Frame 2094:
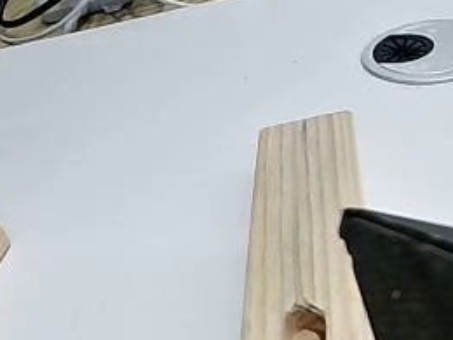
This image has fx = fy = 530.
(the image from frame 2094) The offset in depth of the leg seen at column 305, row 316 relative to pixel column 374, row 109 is -9.8 centimetres.
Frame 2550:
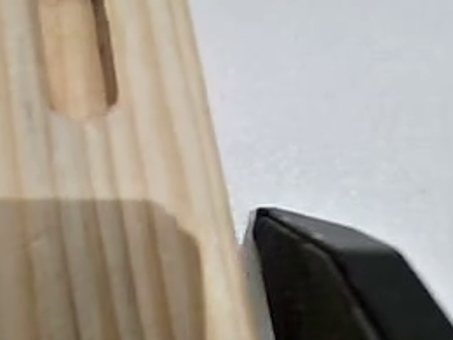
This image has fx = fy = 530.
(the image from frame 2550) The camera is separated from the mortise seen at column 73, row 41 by 9.0 centimetres.
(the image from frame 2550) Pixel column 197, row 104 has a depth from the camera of 8.7 centimetres.
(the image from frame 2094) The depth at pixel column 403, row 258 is 8.5 centimetres.
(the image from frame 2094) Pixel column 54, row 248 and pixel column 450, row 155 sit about 16.1 centimetres from each other.
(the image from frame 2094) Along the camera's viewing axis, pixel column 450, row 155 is 22.3 centimetres out.
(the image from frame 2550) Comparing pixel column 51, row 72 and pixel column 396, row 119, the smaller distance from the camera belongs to pixel column 51, row 72.
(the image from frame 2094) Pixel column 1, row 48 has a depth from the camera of 44.9 centimetres.
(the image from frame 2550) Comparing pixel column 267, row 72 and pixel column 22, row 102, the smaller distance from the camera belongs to pixel column 22, row 102.
